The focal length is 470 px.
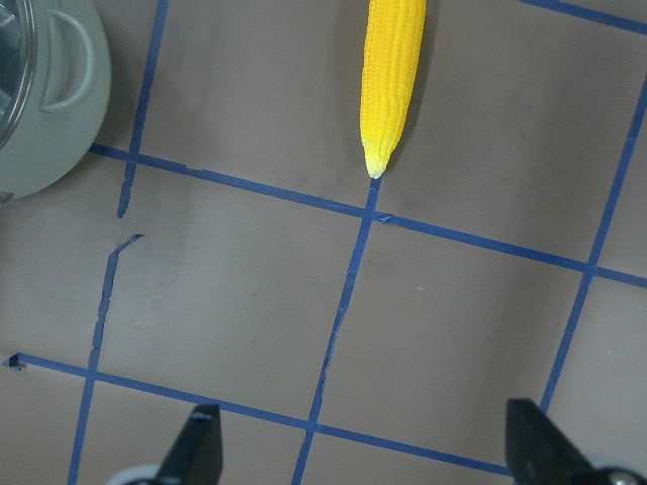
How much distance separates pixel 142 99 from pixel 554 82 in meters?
0.40

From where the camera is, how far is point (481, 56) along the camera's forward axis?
0.45 m

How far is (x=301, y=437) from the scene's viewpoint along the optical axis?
20.14 inches

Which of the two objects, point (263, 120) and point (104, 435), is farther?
point (104, 435)

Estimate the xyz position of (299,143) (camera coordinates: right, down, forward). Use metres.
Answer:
(-0.025, -0.100, 0.467)

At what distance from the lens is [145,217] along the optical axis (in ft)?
1.57

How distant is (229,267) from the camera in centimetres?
48.5

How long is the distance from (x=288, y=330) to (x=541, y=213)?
0.29 m

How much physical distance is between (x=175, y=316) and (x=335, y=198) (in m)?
0.21

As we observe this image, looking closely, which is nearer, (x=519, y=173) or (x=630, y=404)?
(x=519, y=173)

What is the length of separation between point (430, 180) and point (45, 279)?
409mm

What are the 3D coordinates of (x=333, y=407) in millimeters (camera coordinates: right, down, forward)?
(9, 176, 506)

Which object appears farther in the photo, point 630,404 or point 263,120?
point 630,404

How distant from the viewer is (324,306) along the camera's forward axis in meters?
0.49

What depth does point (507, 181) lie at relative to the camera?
47.0 cm

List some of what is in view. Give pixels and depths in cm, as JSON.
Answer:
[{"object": "corn", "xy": [393, 72], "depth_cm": 41.4}]

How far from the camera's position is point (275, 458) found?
1.691ft

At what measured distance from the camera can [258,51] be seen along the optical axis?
0.45m
